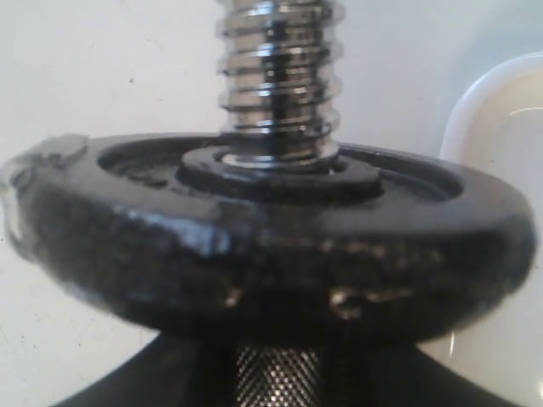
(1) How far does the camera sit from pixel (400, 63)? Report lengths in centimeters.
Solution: Close to 14.8 centimeters.
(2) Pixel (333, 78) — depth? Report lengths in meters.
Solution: The depth is 0.145 meters.
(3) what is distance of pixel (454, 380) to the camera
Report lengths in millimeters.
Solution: It's roughly 66 millimeters from the lens.
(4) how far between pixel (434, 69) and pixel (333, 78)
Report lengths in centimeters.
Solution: Close to 3.5 centimeters.
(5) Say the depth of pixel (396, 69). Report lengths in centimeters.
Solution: 14.8 centimeters or so.
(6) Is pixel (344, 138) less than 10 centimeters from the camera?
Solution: no
